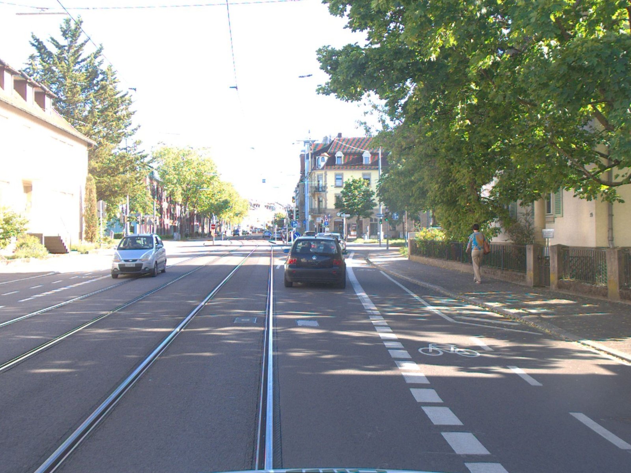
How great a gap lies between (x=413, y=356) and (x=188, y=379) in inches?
119

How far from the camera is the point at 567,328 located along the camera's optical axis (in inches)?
418

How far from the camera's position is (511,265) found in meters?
19.7

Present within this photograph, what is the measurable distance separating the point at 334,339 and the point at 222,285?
31.6ft

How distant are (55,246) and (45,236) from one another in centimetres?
334

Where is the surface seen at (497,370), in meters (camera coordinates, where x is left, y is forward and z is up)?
(-2.11, 7.45, -1.48)

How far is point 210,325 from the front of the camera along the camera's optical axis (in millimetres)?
10449

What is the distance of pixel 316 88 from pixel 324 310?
4.71 m

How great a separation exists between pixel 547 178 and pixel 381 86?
4388 millimetres

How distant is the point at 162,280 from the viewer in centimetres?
2031

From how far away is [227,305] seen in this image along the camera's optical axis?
13.3 m

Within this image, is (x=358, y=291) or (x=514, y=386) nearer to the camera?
(x=514, y=386)

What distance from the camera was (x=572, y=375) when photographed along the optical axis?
24.0 ft

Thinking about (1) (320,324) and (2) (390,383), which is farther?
(1) (320,324)

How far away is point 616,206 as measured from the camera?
18.2 meters

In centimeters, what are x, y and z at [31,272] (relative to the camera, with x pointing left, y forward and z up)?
(1170, 2599, -142)

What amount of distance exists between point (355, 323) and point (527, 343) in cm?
285

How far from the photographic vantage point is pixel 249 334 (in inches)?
379

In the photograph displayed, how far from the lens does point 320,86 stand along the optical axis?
1404 cm

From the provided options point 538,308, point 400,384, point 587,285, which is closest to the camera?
point 400,384

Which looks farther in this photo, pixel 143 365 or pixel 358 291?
pixel 358 291

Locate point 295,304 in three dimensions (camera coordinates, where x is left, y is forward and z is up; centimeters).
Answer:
(41, 1350, -137)

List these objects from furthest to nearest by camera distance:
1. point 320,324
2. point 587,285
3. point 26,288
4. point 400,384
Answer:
point 26,288, point 587,285, point 320,324, point 400,384
